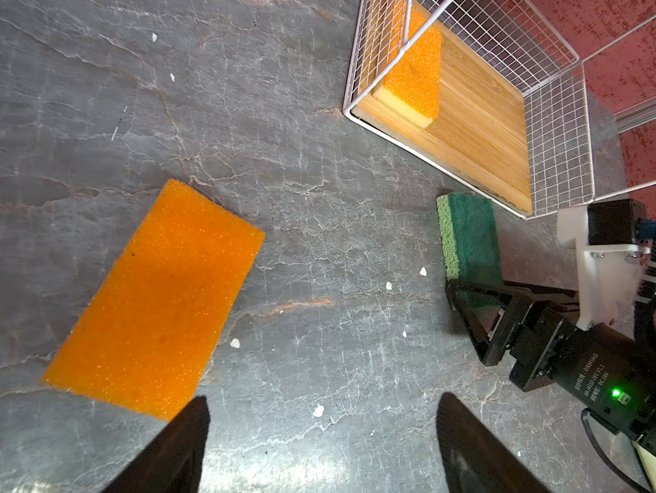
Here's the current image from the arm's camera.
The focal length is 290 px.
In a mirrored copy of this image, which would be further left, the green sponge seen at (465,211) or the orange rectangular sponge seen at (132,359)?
the green sponge
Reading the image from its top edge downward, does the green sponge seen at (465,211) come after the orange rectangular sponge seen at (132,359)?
no
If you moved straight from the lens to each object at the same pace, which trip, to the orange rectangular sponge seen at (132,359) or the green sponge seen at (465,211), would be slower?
the green sponge
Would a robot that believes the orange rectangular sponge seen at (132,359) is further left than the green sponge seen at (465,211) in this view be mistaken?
no
